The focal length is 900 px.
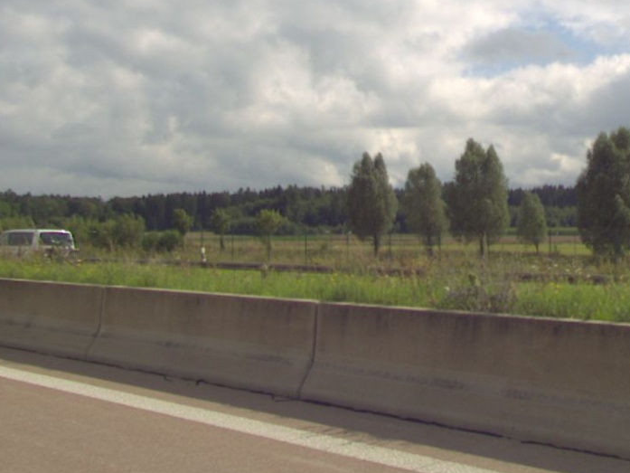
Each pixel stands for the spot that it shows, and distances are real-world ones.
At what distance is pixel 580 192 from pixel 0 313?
71.6 meters

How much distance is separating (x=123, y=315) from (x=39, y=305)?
1.82 meters

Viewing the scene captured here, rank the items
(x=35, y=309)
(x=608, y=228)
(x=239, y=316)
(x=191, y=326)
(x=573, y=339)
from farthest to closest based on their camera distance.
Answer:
(x=608, y=228), (x=35, y=309), (x=191, y=326), (x=239, y=316), (x=573, y=339)

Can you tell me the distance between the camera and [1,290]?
12.2 meters

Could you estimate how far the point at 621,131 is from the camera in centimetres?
7637

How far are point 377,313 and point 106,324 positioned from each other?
407cm

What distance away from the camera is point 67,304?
1090cm

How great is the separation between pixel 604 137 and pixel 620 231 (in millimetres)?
8703

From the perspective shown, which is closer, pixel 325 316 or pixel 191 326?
pixel 325 316

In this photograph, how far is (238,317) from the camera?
8.57 meters

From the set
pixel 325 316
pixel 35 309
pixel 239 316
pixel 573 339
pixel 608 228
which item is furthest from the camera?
pixel 608 228

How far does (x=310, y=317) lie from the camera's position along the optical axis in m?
7.86

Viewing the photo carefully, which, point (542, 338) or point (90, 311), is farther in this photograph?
point (90, 311)

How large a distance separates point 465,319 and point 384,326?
32.1 inches

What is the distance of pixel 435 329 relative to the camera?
688 cm

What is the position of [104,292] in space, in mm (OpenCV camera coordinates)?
(-2313, 605, 10326)

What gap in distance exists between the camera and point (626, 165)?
7548 cm

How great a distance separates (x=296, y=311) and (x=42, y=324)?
14.7 feet

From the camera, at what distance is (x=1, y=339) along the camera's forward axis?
11.8 m

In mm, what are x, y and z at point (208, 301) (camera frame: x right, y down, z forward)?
(-1007, 607, 8872)

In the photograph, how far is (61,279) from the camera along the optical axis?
12.2m

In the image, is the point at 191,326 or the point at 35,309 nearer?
the point at 191,326

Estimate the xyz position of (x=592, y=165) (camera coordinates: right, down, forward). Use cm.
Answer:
(2450, -600, 7728)
